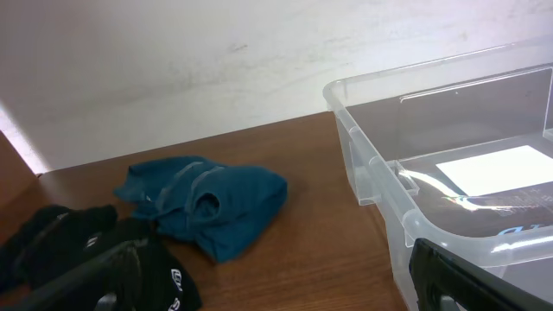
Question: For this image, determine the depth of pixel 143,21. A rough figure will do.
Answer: 52 centimetres.

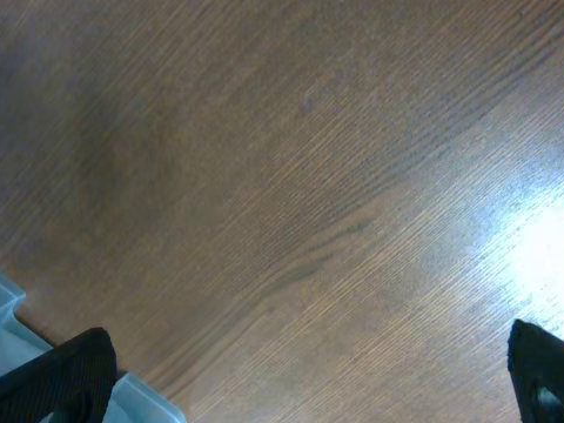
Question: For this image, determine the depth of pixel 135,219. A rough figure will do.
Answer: 29 centimetres.

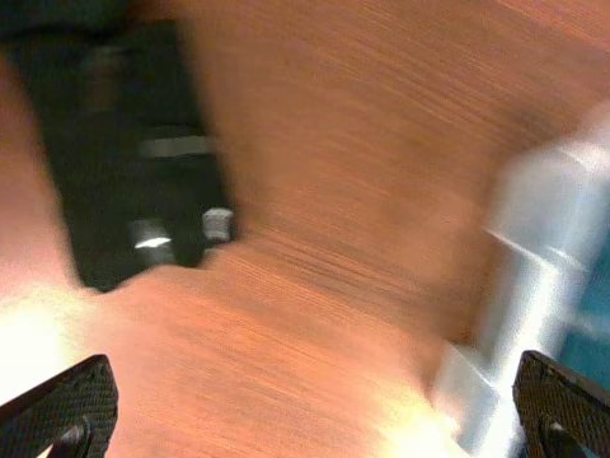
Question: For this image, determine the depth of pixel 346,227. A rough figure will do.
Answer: 36 centimetres.

